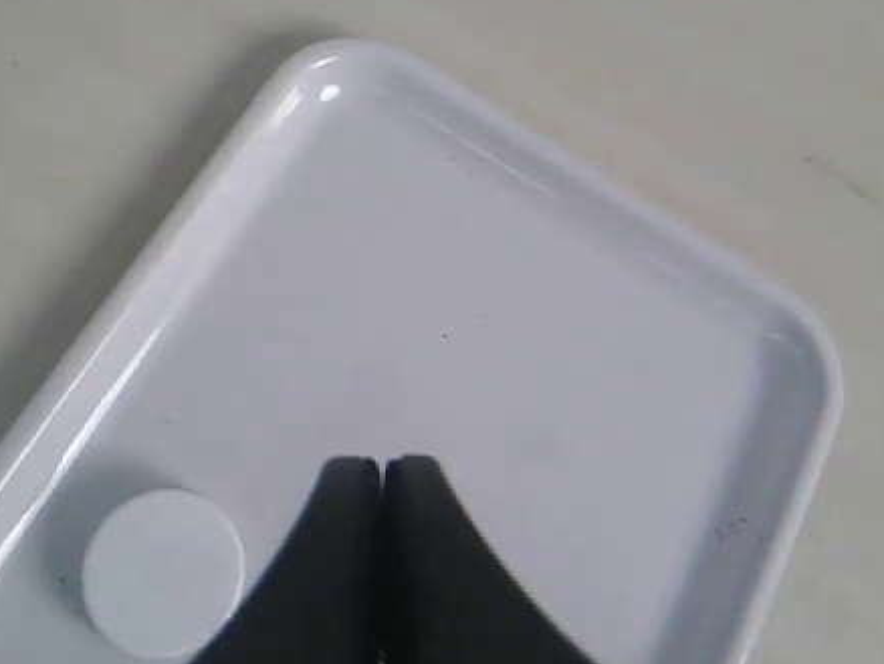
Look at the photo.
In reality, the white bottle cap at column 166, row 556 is 39 mm wide.
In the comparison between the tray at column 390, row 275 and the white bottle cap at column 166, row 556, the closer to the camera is the white bottle cap.
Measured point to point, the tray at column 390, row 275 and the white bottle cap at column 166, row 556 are 99 mm apart.
